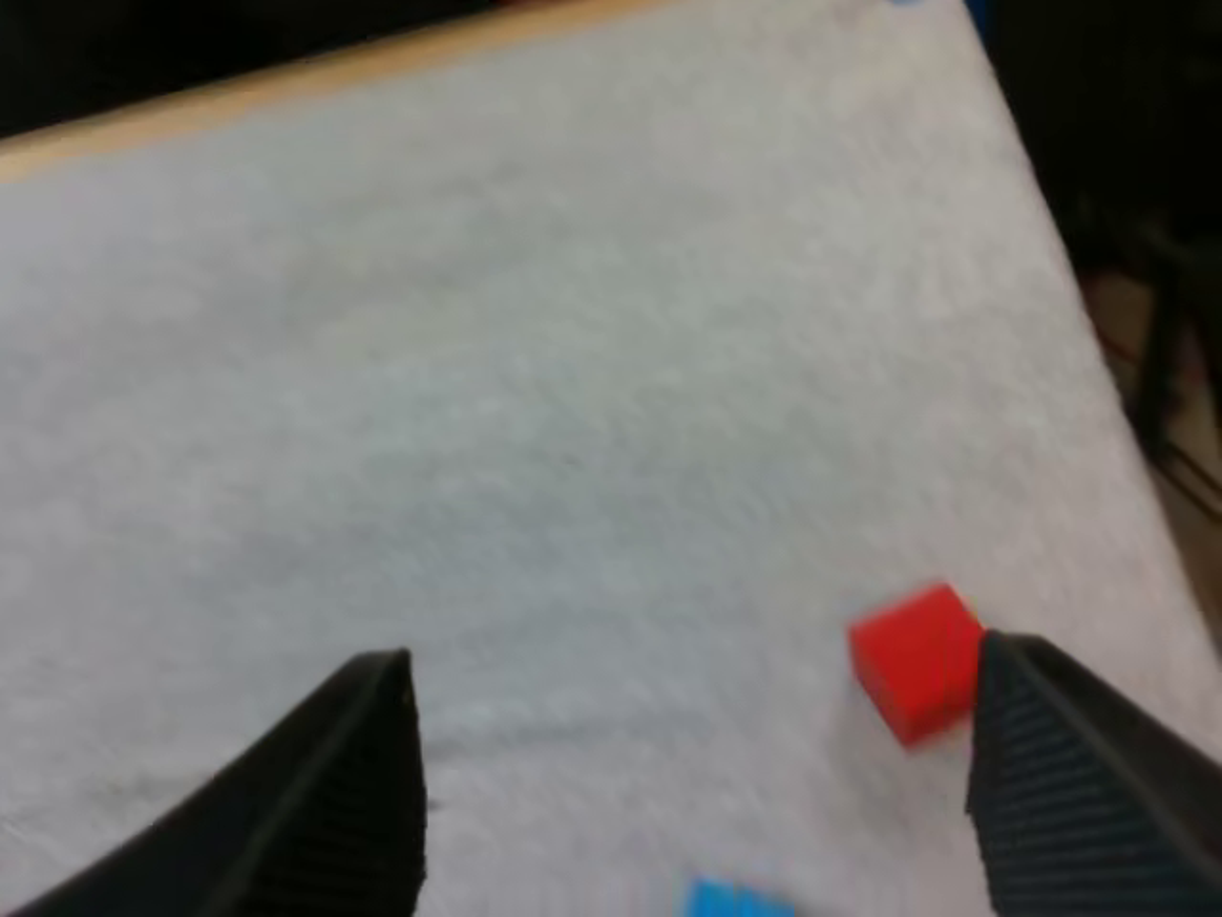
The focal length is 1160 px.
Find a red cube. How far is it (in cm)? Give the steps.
Position in the image: (915, 660)
Edges: (894, 605), (958, 721)
Apparent span = √((958 − 894)² + (721 − 605)²) = 132 px
Actual span ≈ 4.5 cm
Depth = focal length × actual span / apparent span = 1160 × 4.5 / 132 = 39.5 cm
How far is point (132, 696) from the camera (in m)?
0.512
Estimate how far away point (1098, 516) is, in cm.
45.3
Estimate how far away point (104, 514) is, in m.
0.576
